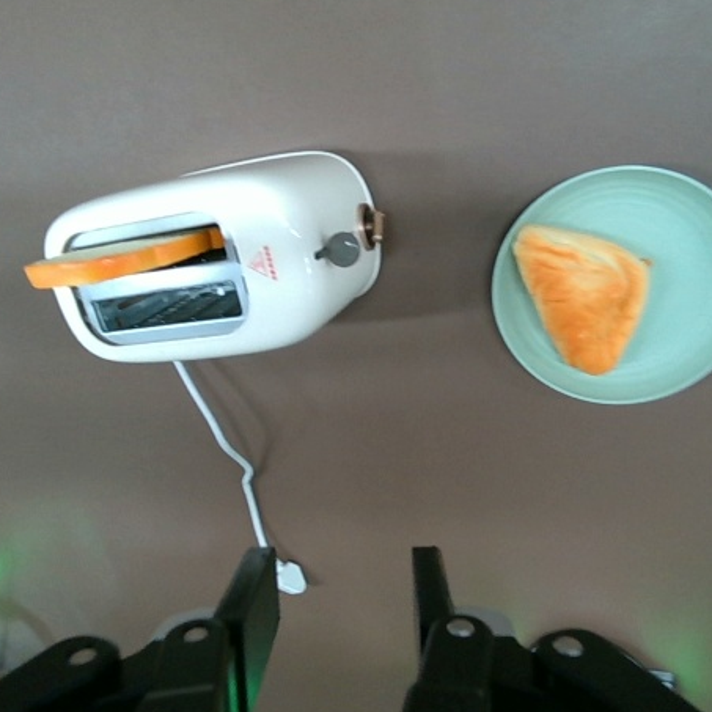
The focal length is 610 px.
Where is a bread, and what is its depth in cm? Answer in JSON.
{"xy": [587, 283], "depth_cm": 46.8}
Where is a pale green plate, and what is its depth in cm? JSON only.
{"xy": [653, 211], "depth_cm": 47.1}
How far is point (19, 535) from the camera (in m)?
0.845
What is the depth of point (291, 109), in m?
0.522
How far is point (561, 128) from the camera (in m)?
0.472
